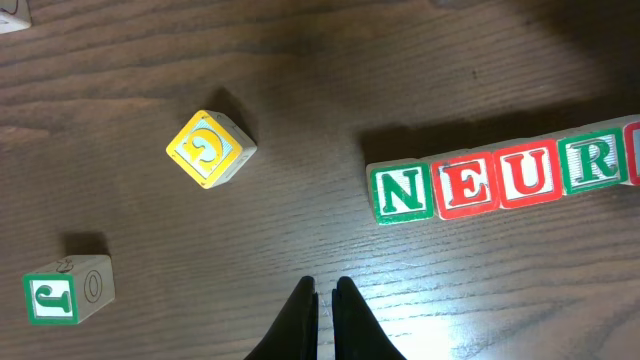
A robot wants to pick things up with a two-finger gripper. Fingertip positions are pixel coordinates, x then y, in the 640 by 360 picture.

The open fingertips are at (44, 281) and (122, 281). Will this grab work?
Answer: Yes

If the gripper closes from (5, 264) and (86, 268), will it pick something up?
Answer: No

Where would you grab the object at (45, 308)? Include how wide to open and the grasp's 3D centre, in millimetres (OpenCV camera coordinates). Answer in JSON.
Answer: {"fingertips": [[45, 242], [128, 311]], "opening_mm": 68, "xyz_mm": [-149, 61, 203]}

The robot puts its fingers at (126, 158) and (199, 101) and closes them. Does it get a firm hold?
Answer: No

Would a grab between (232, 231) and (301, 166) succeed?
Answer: No

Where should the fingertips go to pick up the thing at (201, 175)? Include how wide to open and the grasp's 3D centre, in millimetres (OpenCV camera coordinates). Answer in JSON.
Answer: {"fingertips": [[188, 116], [255, 180]], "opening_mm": 53, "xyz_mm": [-58, -19, 187]}

